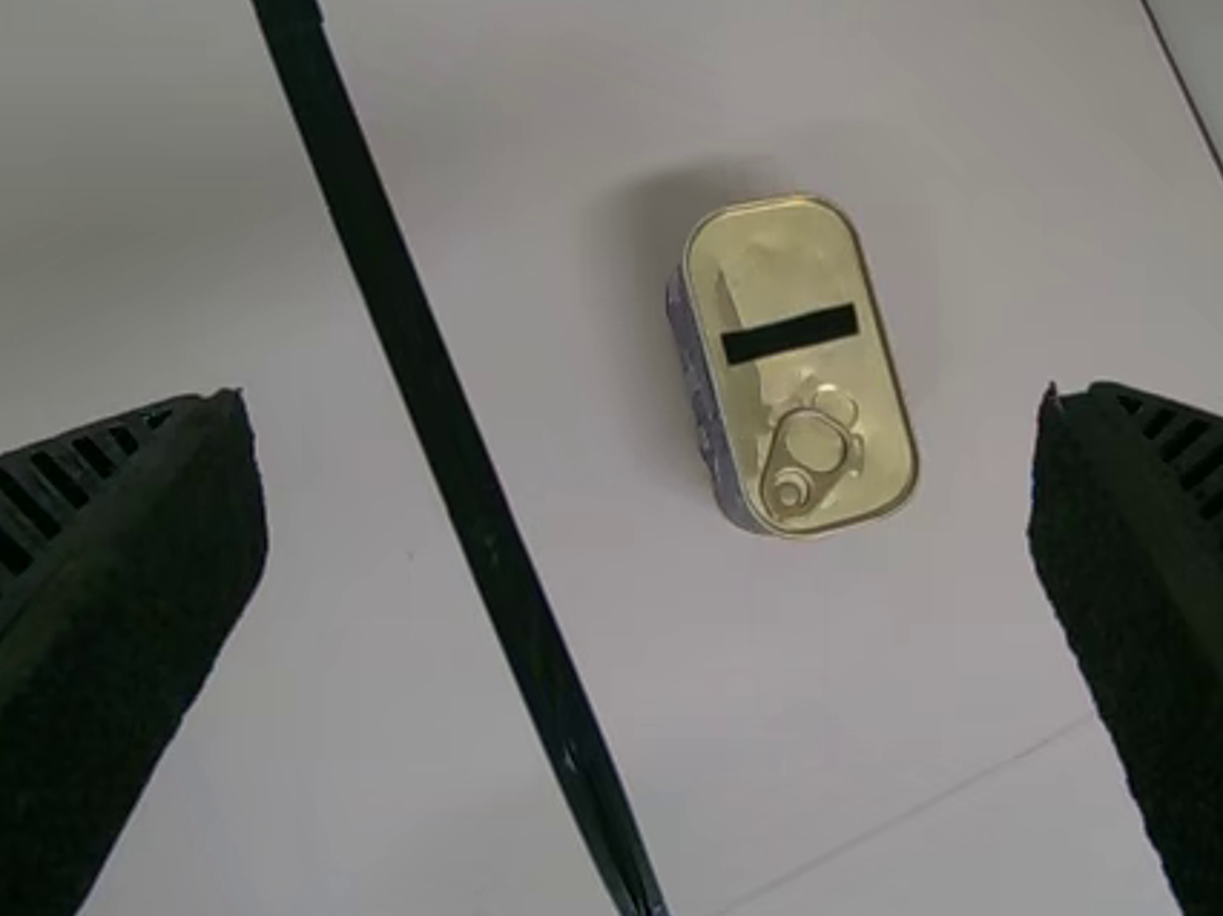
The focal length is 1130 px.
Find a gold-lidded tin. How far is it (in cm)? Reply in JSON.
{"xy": [773, 311], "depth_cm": 33.9}
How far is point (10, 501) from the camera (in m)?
0.09
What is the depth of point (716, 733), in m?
0.36
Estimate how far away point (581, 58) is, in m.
0.39
